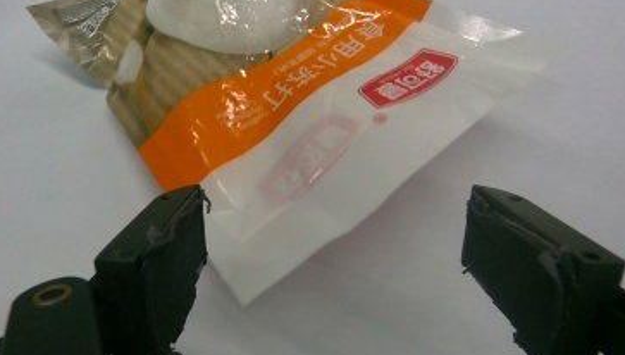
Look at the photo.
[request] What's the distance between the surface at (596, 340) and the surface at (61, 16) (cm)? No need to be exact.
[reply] 25 cm.
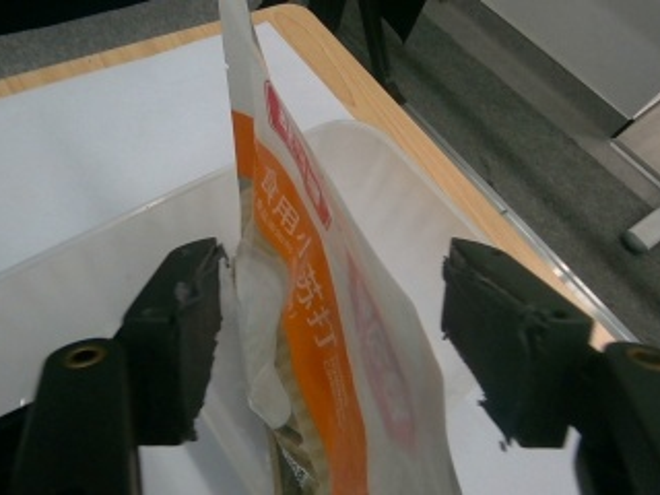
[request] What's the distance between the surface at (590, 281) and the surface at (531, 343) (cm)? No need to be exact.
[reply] 124 cm.
